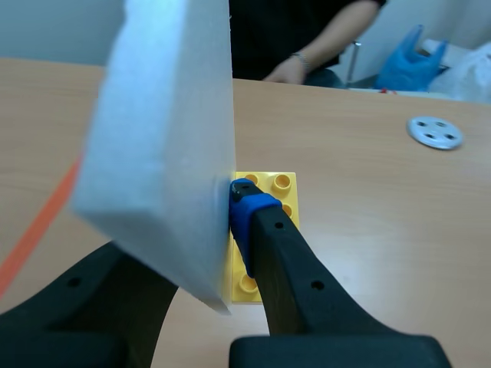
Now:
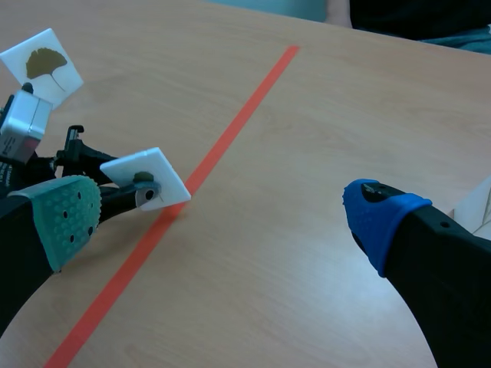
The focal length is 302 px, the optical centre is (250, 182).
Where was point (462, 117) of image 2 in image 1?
[307, 152]
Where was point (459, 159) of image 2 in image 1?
[313, 199]
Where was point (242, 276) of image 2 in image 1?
out of view
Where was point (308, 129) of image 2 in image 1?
hidden
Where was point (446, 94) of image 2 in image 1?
[288, 130]
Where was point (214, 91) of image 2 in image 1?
[14, 171]
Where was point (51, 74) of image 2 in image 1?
out of view
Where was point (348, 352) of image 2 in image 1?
out of view
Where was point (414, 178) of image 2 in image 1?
hidden
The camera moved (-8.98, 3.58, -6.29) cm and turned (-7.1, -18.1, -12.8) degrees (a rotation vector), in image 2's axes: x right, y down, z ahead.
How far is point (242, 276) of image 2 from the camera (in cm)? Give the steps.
Match in image 1: out of view, so can't triangulate
Depth by eye ≈ 31.5 cm
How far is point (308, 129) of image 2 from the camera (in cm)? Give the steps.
Match in image 1: hidden, so can't triangulate
Depth by eye ≈ 42.5 cm
